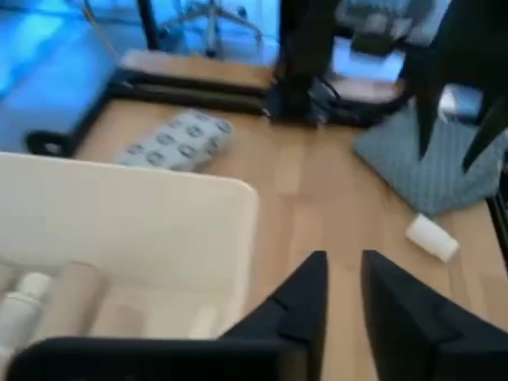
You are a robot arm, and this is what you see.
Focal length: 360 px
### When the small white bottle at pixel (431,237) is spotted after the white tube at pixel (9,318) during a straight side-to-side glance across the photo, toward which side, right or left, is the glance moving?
Right

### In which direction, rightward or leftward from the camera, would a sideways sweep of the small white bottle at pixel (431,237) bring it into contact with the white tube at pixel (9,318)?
Leftward

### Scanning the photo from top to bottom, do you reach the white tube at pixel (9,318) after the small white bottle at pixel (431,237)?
Yes

